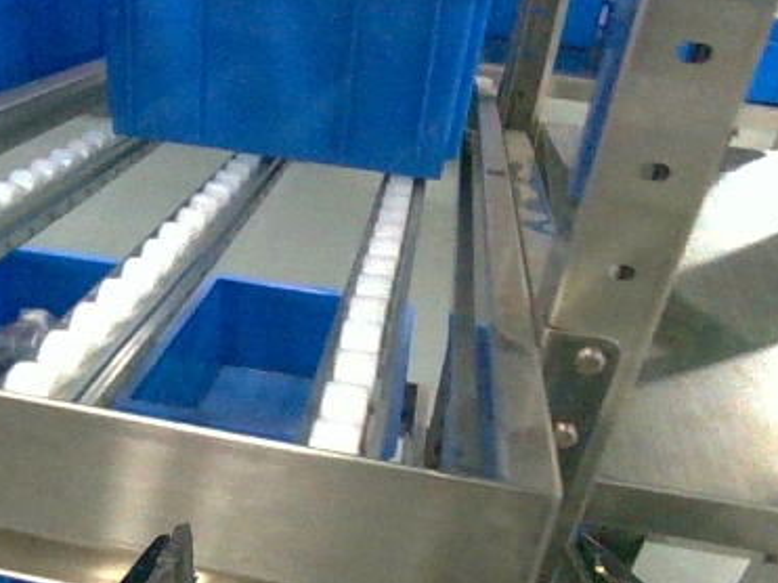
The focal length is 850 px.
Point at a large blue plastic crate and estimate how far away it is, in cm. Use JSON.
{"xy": [298, 3], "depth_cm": 69.2}
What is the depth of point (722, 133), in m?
0.34
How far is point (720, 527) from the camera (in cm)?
51.3
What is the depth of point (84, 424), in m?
0.33
